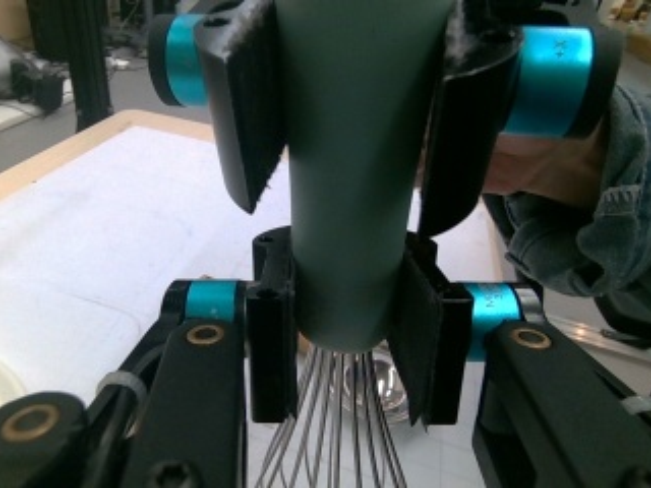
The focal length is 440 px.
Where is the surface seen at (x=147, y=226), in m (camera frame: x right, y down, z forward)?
(-0.179, -0.017, 0.434)

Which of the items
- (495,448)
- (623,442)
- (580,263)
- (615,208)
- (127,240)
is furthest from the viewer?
(127,240)

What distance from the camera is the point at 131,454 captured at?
1.82 inches

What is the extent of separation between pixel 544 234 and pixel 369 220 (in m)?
0.194

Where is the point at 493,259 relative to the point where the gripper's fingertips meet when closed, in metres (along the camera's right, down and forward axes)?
(0.176, 0.009, 0.370)

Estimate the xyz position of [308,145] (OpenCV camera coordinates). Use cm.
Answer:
(-0.3, -1.6, 7.2)

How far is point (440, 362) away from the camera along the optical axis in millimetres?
79

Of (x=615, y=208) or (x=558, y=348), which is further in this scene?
(x=615, y=208)

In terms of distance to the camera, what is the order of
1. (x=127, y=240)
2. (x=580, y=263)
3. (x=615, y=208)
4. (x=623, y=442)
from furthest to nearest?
1. (x=127, y=240)
2. (x=580, y=263)
3. (x=615, y=208)
4. (x=623, y=442)

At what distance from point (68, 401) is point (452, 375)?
0.200 feet

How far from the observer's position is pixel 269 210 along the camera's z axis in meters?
0.492

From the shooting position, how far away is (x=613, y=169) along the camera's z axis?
203 millimetres

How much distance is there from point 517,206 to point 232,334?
0.702 ft

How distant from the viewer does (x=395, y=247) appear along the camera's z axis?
8.9 centimetres

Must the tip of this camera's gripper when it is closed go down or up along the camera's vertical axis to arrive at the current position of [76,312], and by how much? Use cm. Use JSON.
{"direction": "down", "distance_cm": 4.6}

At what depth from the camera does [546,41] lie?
0.083m

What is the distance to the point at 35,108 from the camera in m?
1.969

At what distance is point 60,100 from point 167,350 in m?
2.441

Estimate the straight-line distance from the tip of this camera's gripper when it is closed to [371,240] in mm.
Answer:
31

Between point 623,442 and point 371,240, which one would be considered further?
point 371,240

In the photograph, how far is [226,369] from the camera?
61 millimetres

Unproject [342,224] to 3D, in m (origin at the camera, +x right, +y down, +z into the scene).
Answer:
(0.003, -0.004, 0.081)

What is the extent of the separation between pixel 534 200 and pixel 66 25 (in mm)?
1393

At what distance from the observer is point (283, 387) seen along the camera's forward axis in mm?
80

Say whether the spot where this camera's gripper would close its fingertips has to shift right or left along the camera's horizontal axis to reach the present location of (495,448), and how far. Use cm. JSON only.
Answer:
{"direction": "right", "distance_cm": 2.5}

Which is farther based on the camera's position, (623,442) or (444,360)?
(444,360)

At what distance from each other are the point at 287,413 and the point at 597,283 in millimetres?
215
